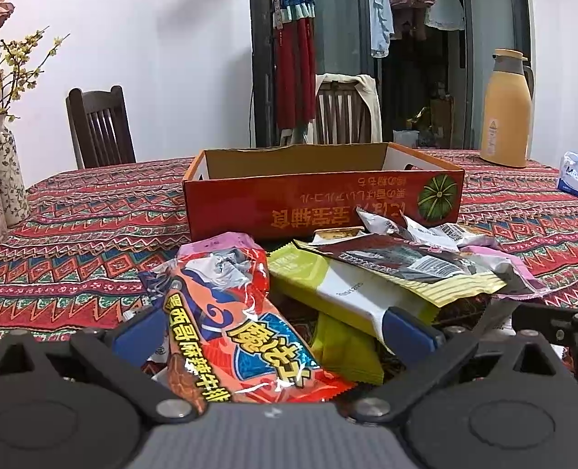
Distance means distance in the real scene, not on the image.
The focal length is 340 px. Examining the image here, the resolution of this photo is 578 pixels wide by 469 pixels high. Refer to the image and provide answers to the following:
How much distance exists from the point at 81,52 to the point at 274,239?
1006mm

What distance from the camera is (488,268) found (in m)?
0.210

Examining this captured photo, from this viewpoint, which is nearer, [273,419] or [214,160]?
[273,419]

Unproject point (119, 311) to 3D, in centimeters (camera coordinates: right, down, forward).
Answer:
(-14.6, 6.7, 26.4)

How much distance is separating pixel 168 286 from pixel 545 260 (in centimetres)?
40.0

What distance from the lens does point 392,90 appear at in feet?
11.646

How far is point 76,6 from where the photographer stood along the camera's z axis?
29.10 inches

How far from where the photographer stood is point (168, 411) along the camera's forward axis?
0.185ft

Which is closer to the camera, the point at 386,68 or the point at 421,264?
the point at 421,264

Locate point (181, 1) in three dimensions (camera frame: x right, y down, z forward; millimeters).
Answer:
(-636, -1413, 1631)

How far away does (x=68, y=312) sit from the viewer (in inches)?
9.85

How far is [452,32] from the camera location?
10.703 ft

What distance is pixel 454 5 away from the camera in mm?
2382

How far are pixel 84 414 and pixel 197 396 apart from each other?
11.3cm

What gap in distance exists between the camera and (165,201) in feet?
1.691

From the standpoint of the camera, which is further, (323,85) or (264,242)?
(323,85)

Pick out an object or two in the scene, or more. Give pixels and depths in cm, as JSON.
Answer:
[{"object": "orange-red packet", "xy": [242, 331], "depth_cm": 19.7}, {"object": "dark packet", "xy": [407, 263], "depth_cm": 22.7}, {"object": "flower vase", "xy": [4, 177], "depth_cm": 41.0}, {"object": "open orange cardboard box", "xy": [321, 205], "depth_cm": 36.0}, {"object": "yellow-green packet", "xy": [347, 300], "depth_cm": 20.7}]

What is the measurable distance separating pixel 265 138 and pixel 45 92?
1.409m
